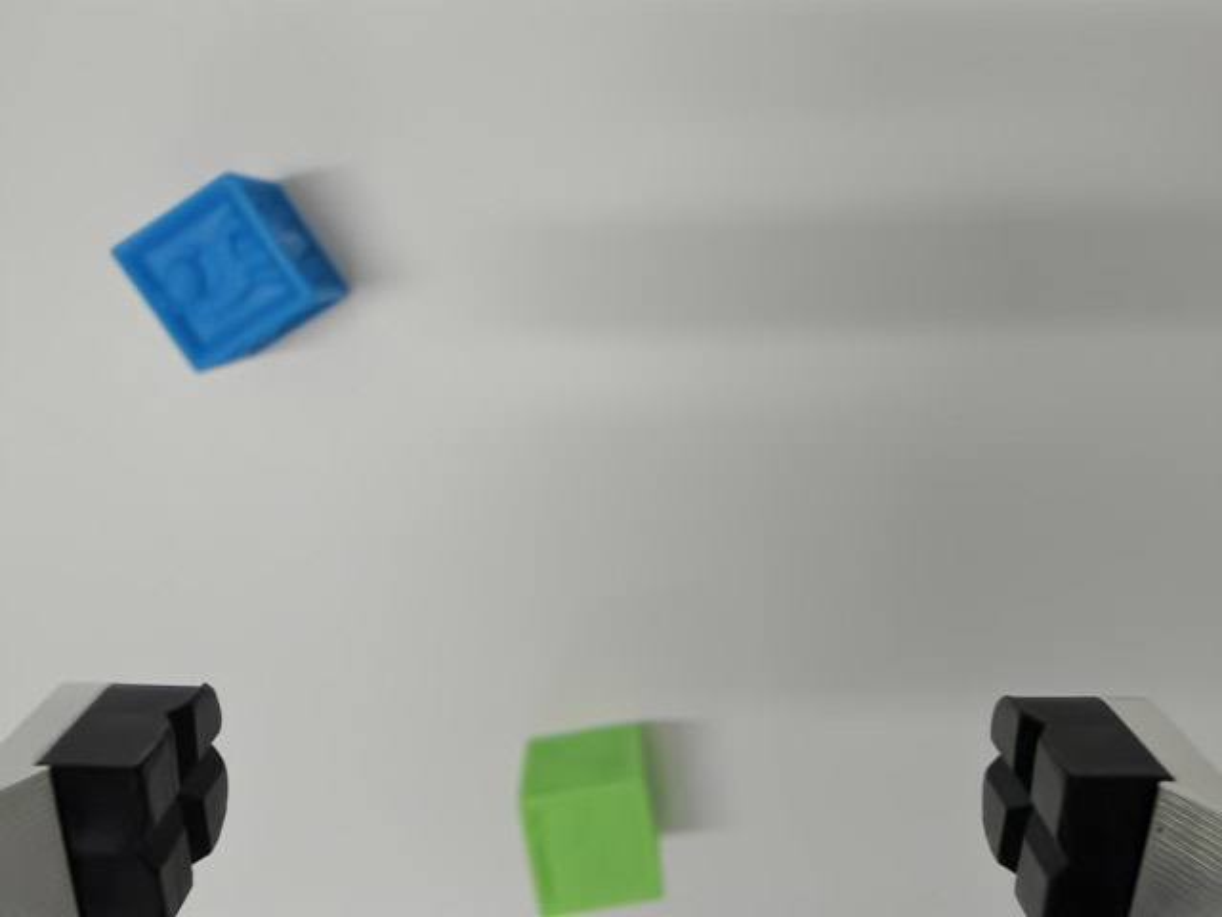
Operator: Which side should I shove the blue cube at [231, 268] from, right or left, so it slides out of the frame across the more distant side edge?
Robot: Left.
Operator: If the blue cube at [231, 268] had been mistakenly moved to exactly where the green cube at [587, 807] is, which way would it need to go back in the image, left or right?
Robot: Left.
